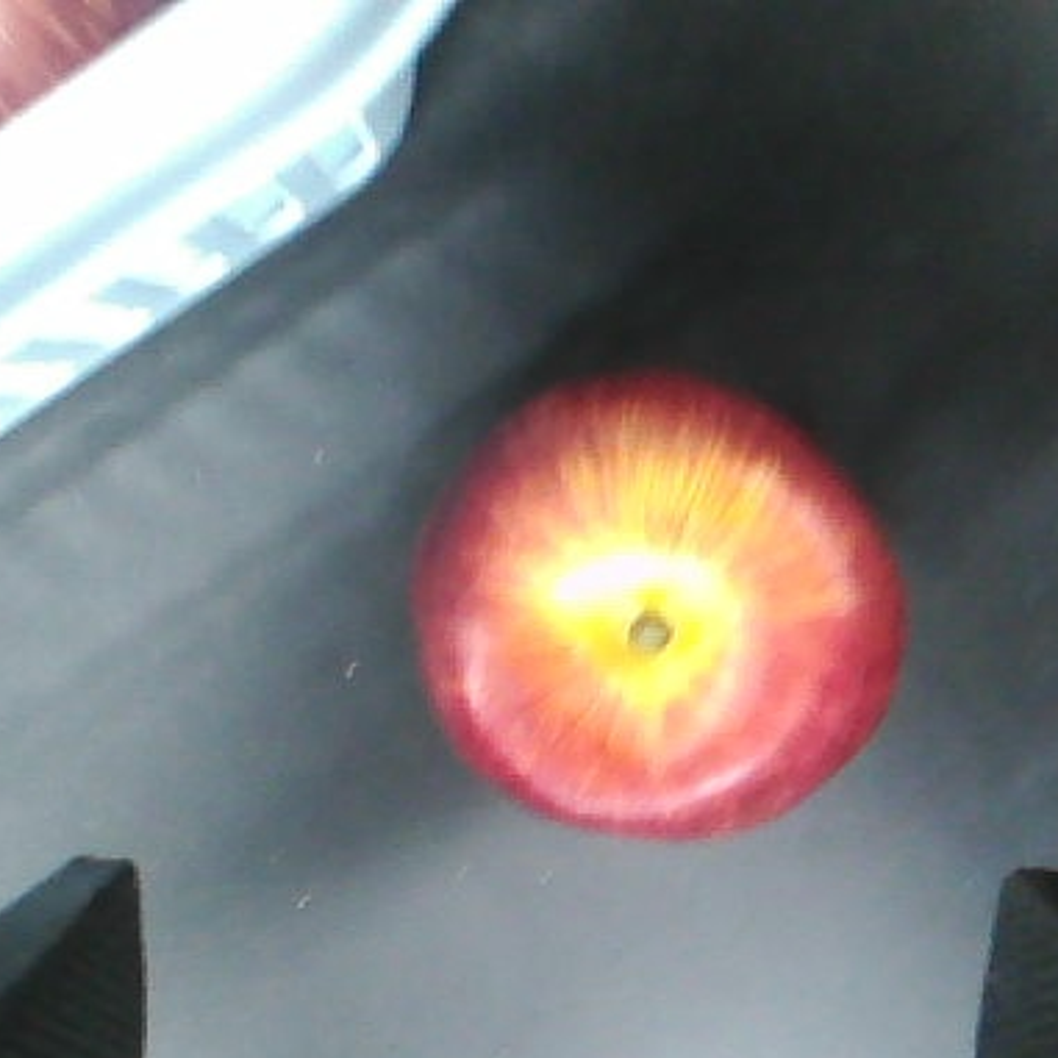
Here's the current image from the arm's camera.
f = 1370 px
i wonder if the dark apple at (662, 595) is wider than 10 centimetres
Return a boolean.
False

